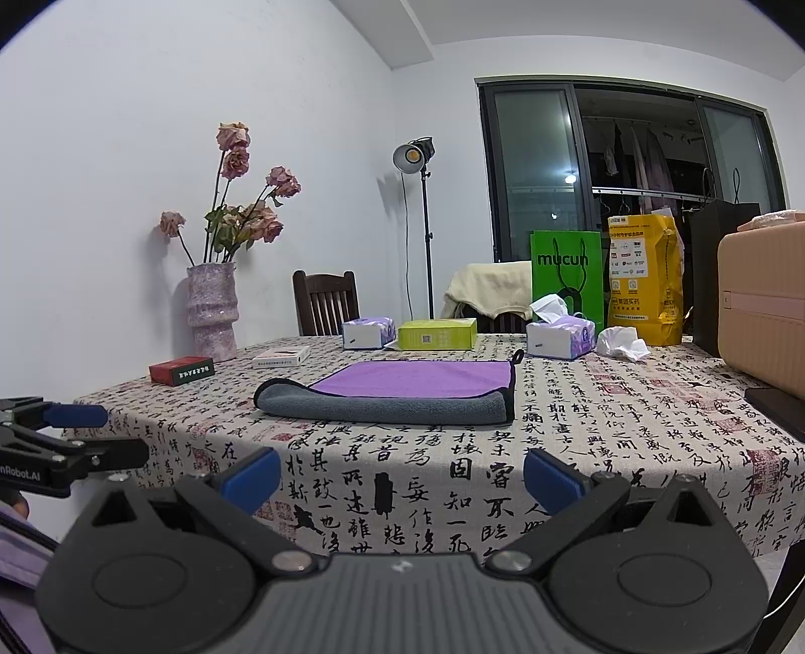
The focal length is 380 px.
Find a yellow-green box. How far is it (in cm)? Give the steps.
Location: (457, 332)
Edge pixels: (398, 336), (477, 333)
Size in pixels = sqrt((477 - 398)^2 + (336 - 333)^2) = 79 px
True size: about 17.6 cm
Distance from the camera = focal length * true size / size in pixels = 380 * 17.6 / 79 = 84.7 cm
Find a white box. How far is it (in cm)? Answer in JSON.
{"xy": [280, 357], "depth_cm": 72.7}
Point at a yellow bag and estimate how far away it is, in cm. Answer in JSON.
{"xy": [647, 248], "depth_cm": 71.0}
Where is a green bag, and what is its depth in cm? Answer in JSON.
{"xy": [566, 259], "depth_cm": 81.2}
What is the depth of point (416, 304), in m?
2.235
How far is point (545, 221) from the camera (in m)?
2.220
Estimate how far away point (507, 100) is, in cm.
206.2
